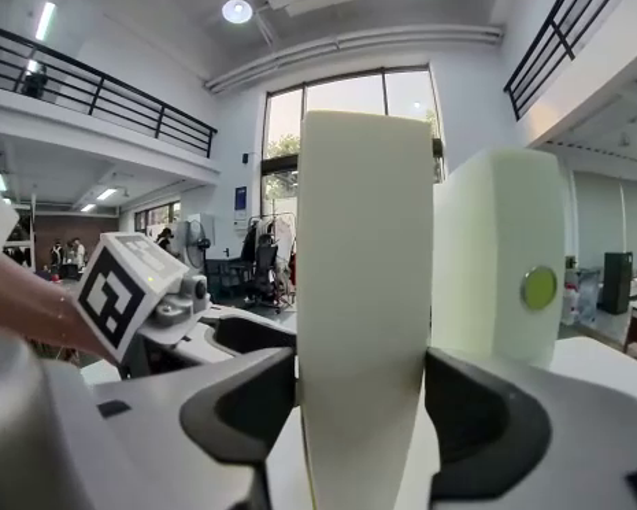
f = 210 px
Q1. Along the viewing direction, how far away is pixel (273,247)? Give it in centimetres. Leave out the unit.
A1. 282.9

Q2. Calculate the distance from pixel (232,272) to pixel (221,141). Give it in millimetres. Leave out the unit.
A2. 2813

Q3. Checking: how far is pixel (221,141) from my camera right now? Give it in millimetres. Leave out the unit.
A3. 4061

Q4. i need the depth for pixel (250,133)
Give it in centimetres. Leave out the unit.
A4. 379.4

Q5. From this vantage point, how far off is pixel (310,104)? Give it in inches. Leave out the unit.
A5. 142.0

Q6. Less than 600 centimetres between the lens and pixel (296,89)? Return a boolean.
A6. true

